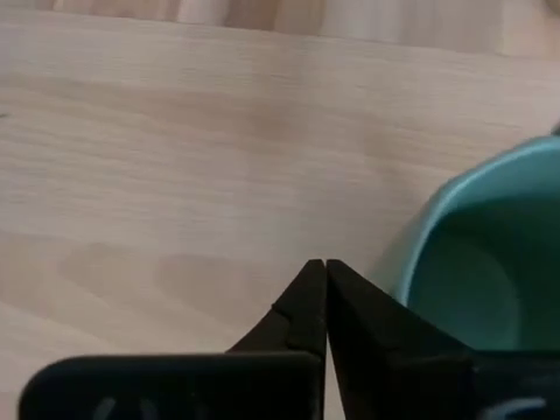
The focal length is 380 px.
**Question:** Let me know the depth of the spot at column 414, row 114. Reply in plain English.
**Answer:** About 7.6 in.

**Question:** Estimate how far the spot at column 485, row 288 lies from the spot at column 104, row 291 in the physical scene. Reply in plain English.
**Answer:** It's about 7.0 in.

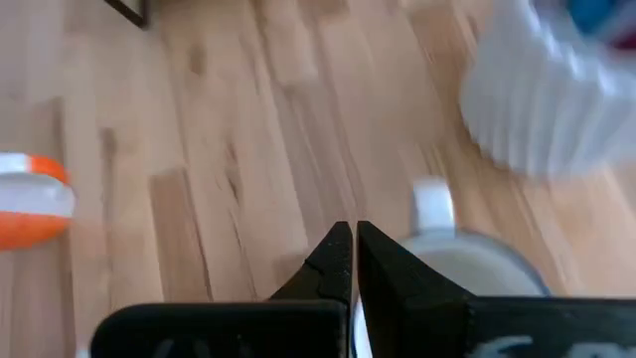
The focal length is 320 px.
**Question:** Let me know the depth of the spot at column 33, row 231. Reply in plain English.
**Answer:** About 10.4 in.

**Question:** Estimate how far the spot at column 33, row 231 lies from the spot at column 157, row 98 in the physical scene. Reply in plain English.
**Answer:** It's about 6.0 in.

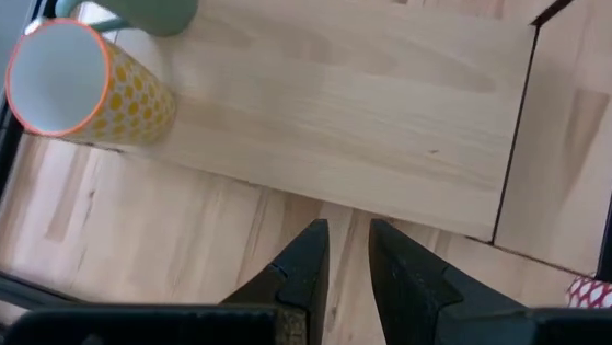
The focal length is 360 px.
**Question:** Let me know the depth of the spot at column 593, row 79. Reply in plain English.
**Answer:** About 13.2 in.

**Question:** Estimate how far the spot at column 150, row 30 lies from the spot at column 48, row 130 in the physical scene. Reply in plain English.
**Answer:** It's about 5.8 in.

